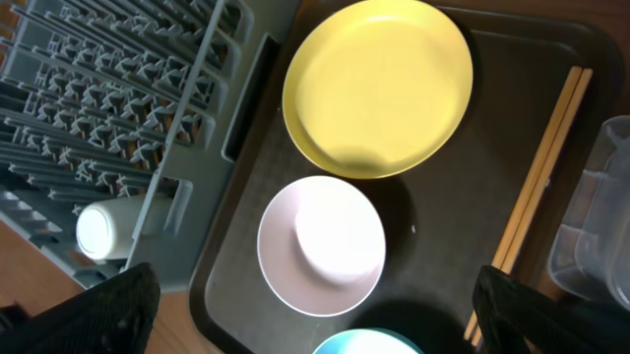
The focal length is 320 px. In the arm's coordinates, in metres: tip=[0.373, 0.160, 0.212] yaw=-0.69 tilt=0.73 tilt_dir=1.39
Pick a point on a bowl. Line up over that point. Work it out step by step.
Bowl: pixel (320, 230)
Going straight down, the gripper lands at: (408, 255)
Gap right in the image ≈ -0.083 m
Gap up in the image ≈ 0.022 m
Image right, in the arm's axes = (cos(yaw), sin(yaw)) = (cos(-0.69), sin(-0.69)) = (0.771, -0.637)
Image up, in the arm's axes = (-sin(yaw), cos(yaw)) = (0.637, 0.771)
Move = gap right × image right + gap up × image up = -0.083 × (0.771, -0.637) + 0.022 × (0.637, 0.771) = (-0.050, 0.070) m
Goal = tip + move = (0.373, 0.160) + (-0.050, 0.070) = (0.323, 0.230) m
Distance to move = √((-0.050)² + 0.070²) = 0.086 m
Lined up before moving (within 0.02 m)? 0.086 ≥ 0.02, so no
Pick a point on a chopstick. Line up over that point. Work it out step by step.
Chopstick: pixel (578, 79)
Going straight down, the gripper lands at: (408, 255)
Gap right in the image ≈ 0.142 m
Gap up in the image ≈ 0.143 m
Image right, in the arm's axes = (cos(yaw), sin(yaw)) = (cos(-0.69), sin(-0.69)) = (0.771, -0.637)
Image up, in the arm's axes = (-sin(yaw), cos(yaw)) = (0.637, 0.771)
Move = gap right × image right + gap up × image up = 0.142 × (0.771, -0.637) + 0.143 × (0.637, 0.771) = (0.201, 0.020) m
Goal = tip + move = (0.373, 0.160) + (0.201, 0.020) = (0.574, 0.180) m
Distance to move = √(0.201² + 0.020²) = 0.202 m
Lined up before moving (within 0.02 m)? 0.202 ≥ 0.02, so no
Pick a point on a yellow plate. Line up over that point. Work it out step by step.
Yellow plate: pixel (379, 79)
Going straight down, the gripper lands at: (408, 255)
Gap right in the image ≈ -0.020 m
Gap up in the image ≈ 0.174 m
Image right, in the arm's axes = (cos(yaw), sin(yaw)) = (cos(-0.69), sin(-0.69)) = (0.771, -0.637)
Image up, in the arm's axes = (-sin(yaw), cos(yaw)) = (0.637, 0.771)
Move = gap right × image right + gap up × image up = -0.020 × (0.771, -0.637) + 0.174 × (0.637, 0.771) = (0.095, 0.147) m
Goal = tip + move = (0.373, 0.160) + (0.095, 0.147) = (0.468, 0.307) m
Distance to move = √(0.095² + 0.147²) = 0.175 m
Lined up before moving (within 0.02 m)? 0.175 ≥ 0.02, so no
